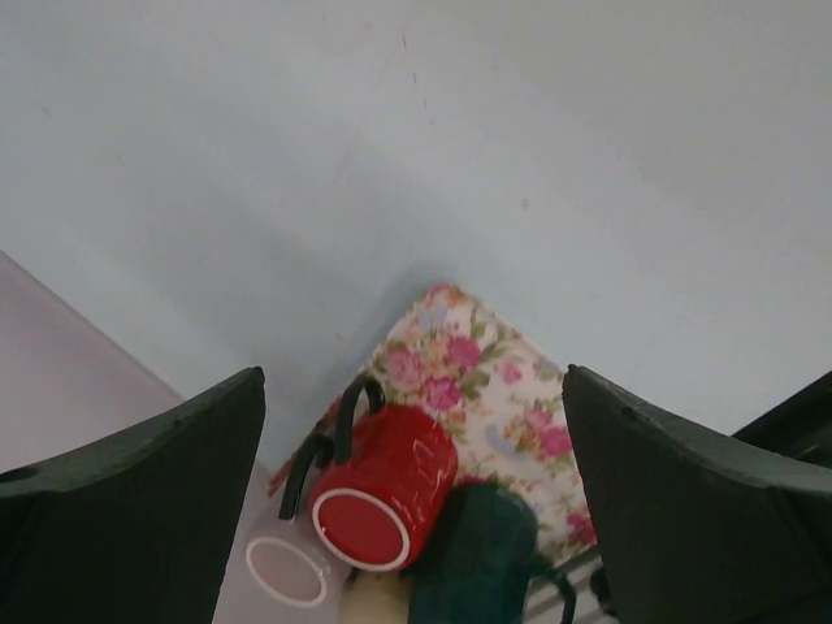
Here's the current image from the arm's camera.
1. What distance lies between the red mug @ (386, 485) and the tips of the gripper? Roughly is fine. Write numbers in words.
eight inches
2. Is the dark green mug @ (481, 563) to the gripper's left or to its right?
right
